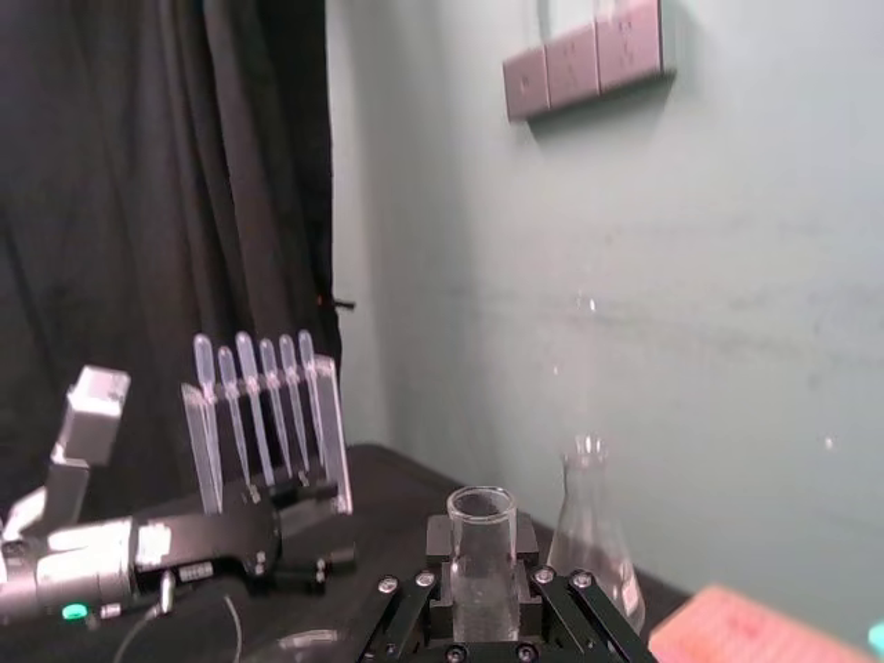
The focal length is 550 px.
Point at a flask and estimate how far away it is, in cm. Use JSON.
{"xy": [587, 542], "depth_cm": 42.5}
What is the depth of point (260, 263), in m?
0.964
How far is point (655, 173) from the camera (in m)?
0.720
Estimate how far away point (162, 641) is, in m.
0.481
